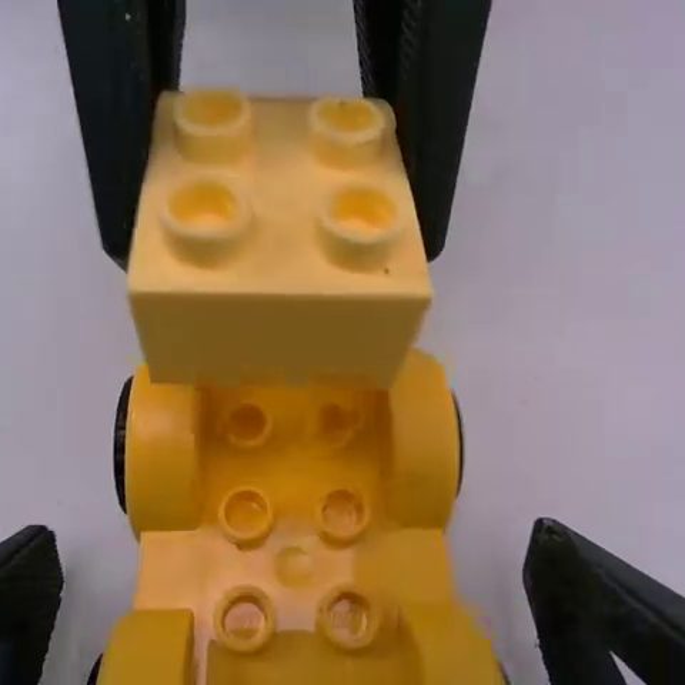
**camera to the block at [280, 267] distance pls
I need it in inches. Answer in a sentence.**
Looking through the camera, the block at [280, 267] is about 2.3 in away.

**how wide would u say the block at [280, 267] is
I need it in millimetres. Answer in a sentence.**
Measured across, the block at [280, 267] comes to 31 mm.

